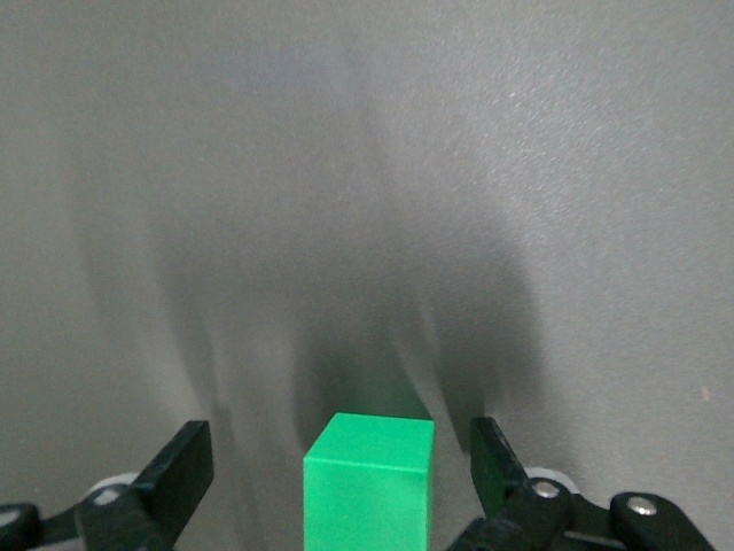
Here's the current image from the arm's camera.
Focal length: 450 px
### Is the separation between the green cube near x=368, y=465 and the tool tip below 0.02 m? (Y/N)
N

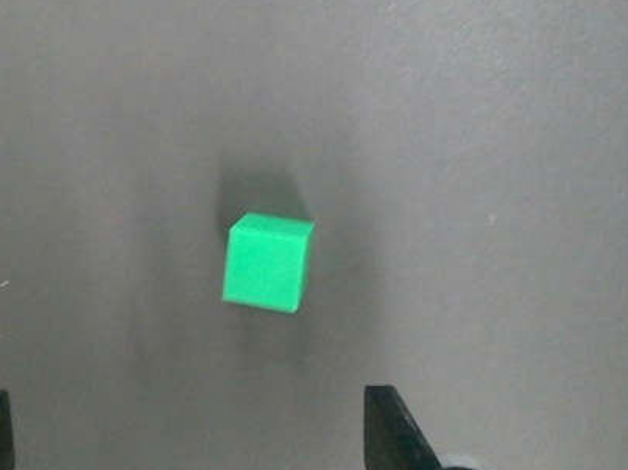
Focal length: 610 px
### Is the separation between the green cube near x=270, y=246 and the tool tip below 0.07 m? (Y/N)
N

